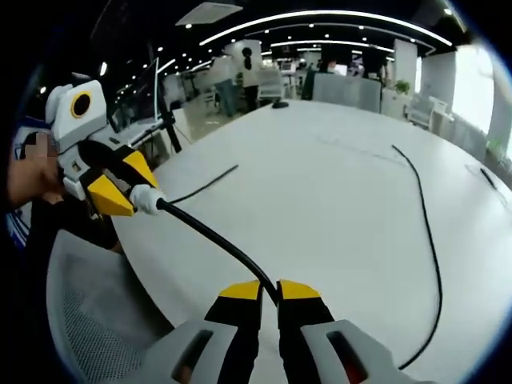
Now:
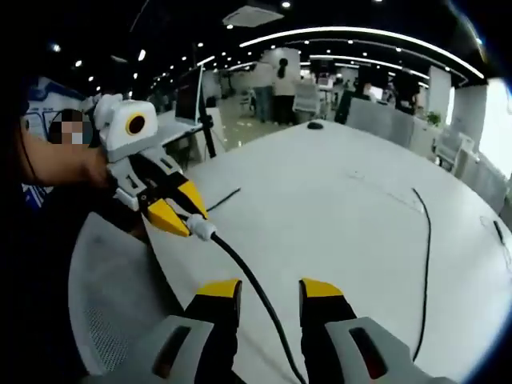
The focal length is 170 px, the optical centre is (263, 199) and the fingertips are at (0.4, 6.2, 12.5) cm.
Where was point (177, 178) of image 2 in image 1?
[123, 151]
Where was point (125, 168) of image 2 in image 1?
[72, 156]
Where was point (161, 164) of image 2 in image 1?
[108, 142]
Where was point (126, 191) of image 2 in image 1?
[70, 178]
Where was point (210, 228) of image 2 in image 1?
[154, 195]
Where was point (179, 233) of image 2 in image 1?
[124, 212]
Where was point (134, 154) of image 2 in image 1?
[82, 139]
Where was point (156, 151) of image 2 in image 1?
[105, 132]
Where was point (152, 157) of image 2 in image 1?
[101, 138]
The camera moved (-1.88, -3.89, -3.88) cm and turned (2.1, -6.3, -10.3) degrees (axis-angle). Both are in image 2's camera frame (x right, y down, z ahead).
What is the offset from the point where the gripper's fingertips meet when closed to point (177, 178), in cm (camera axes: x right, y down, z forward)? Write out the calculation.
In image 1: (123, 151)
Lens distortion: too large to triangulate
Estimated depth ≈ 17.7 cm
Right of the camera ≈ -9.9 cm
Down from the camera ≈ -2.4 cm
From the fingertips = (right, down, depth) - fingertips = (-9.9, -2.4, 17.7) - (0.4, 6.2, 12.5) = (-10.3, -8.6, 5.2) cm
Would closing now pinch that exact spot? no
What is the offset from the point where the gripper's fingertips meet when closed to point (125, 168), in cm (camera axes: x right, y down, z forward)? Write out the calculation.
In image 1: (72, 156)
Lens distortion: too large to triangulate
Estimated depth ≈ 14.9 cm
Right of the camera ≈ -16.4 cm
Down from the camera ≈ -3.6 cm
From the fingertips = (right, down, depth) - fingertips = (-16.4, -3.6, 14.9) - (0.4, 6.2, 12.5) = (-16.8, -9.8, 2.4) cm
Would closing now pinch that exact spot? no
